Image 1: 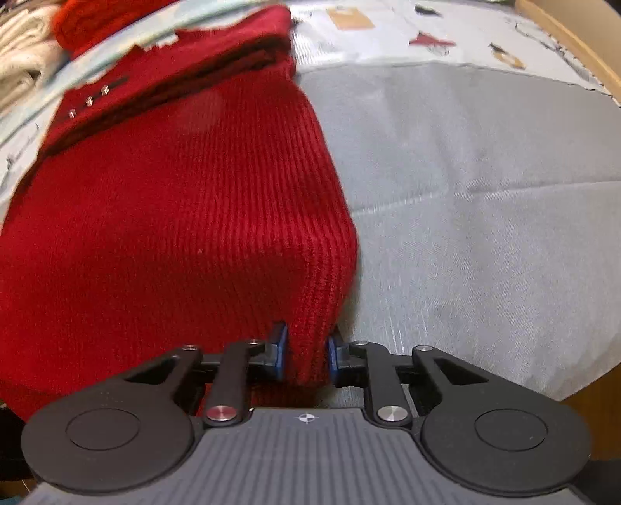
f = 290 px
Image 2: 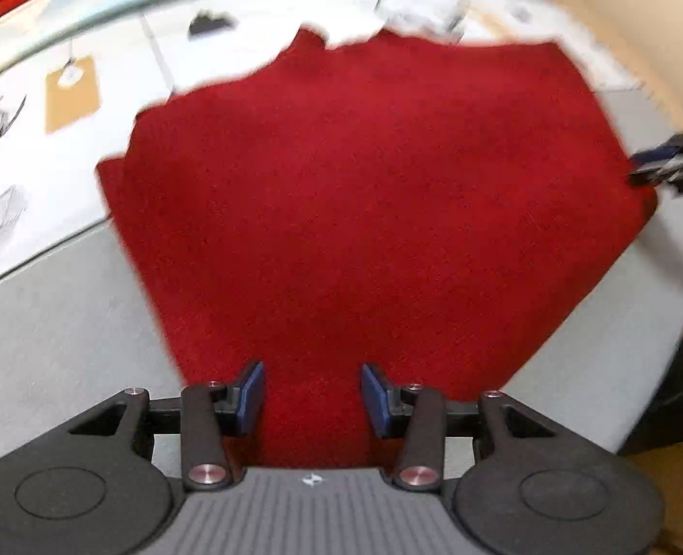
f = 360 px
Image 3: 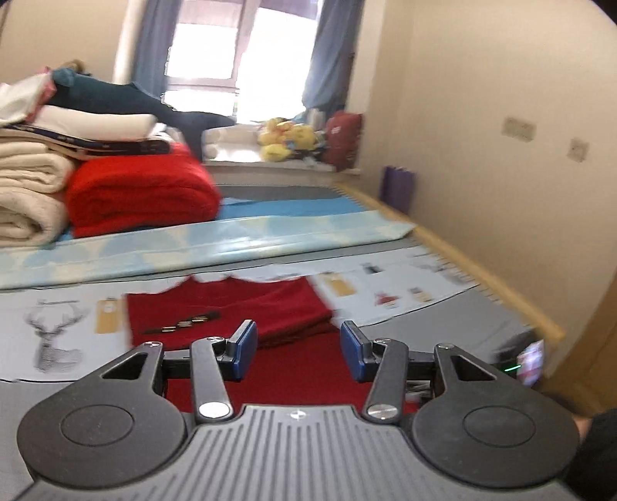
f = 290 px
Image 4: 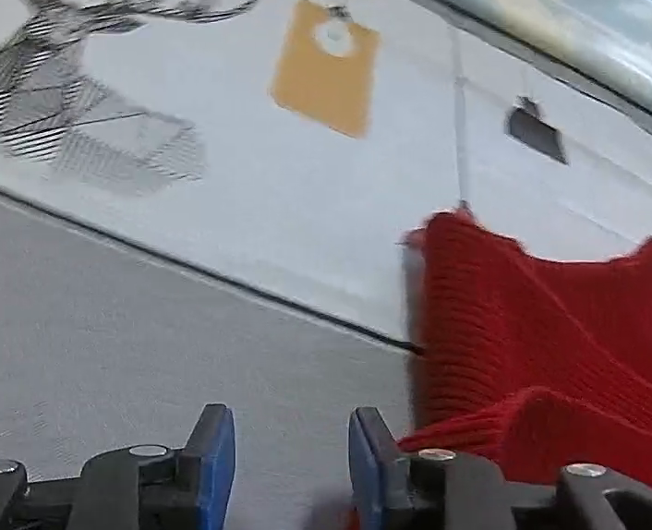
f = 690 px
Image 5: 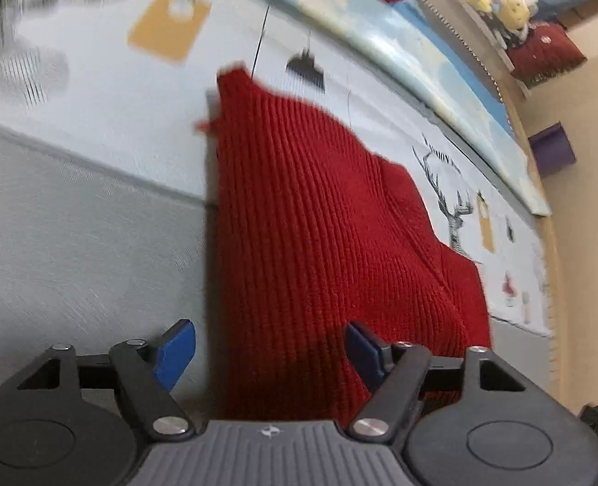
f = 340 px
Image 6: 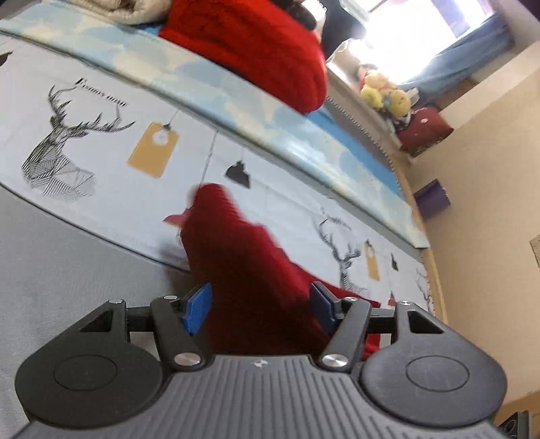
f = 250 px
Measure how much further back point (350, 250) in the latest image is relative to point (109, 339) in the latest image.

Approximately 55.5 cm

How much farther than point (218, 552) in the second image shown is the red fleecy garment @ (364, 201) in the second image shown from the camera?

Approximately 16.7 cm

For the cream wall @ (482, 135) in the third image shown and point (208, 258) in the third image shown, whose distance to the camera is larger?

The cream wall @ (482, 135) in the third image shown

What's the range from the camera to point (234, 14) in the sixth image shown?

Approximately 48.5 cm

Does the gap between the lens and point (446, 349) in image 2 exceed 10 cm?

Yes

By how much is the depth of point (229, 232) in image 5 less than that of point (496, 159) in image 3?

90.7 cm

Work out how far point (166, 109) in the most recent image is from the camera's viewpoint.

Approximately 43.3 cm

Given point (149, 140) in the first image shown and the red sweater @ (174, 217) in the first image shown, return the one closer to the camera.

The red sweater @ (174, 217) in the first image shown

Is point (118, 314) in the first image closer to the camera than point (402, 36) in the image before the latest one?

Yes

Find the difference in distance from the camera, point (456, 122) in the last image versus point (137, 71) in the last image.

Approximately 77.0 cm

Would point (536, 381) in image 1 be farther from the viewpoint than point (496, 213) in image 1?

No

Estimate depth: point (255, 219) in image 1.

Approximately 18.8 cm

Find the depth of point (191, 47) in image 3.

Approximately 166.2 cm

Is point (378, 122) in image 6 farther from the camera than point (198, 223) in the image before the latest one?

Yes

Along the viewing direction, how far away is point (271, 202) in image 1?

Approximately 19.5 cm

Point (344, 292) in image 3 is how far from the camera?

Approximately 79.1 cm

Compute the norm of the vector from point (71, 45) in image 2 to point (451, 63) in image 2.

Approximately 44.1 cm

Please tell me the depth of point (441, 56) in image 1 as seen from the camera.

Approximately 28.8 cm

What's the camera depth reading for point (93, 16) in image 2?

Approximately 29.4 cm

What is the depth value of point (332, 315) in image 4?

Approximately 31.8 cm

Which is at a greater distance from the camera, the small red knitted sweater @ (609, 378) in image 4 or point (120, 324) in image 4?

The small red knitted sweater @ (609, 378) in image 4

